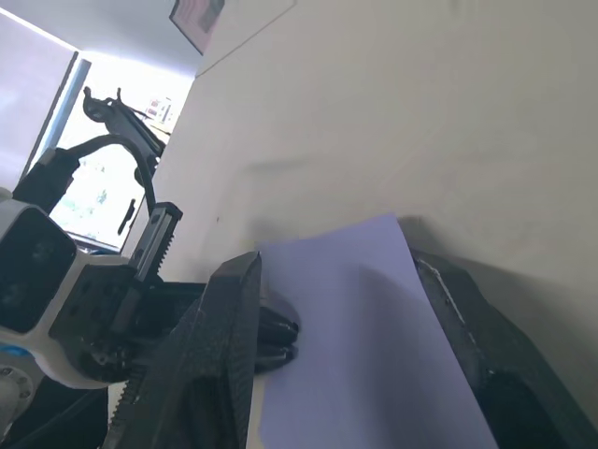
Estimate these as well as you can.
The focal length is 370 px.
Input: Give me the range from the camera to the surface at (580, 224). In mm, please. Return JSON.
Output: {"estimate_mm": 85}
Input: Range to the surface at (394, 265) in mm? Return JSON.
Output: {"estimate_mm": 107}
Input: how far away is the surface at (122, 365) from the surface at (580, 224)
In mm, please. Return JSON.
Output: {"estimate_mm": 173}
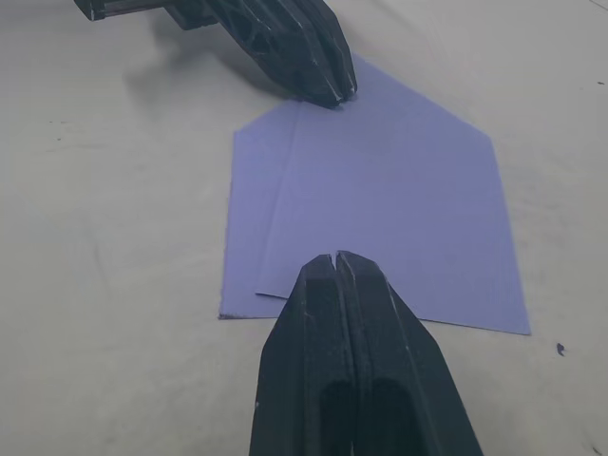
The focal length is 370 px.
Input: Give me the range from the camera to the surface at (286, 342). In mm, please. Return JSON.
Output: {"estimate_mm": 66}
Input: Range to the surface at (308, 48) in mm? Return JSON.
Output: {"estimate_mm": 128}
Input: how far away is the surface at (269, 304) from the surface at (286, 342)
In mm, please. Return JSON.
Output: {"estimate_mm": 32}
